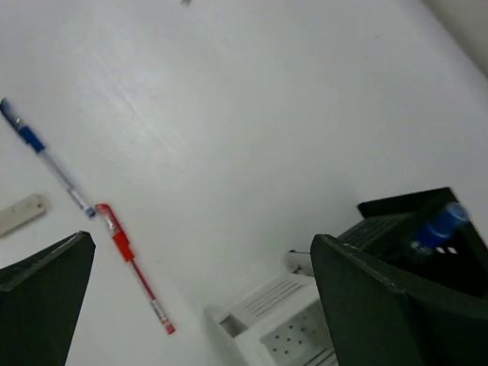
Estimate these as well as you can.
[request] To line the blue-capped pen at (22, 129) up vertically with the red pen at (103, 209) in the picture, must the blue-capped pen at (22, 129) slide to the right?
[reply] yes
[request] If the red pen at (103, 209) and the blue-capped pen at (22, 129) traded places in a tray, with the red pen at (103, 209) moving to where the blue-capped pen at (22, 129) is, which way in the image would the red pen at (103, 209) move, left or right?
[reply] left
